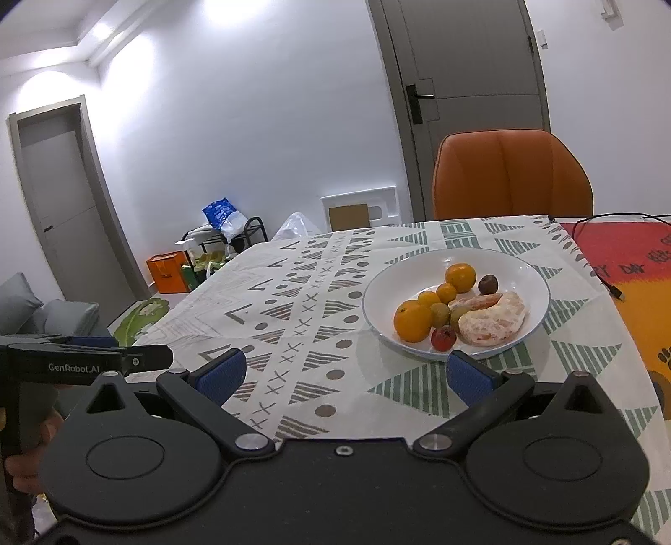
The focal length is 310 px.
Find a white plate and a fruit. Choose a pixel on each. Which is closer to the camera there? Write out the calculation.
White plate: pixel (413, 275), depth ~ 39.7 cm
Fruit: pixel (413, 318), depth ~ 29.9 cm
Comparison: 29.9 < 39.7
Closer: fruit
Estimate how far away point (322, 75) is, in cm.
153.4
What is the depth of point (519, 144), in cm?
72.7
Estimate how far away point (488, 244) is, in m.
0.468
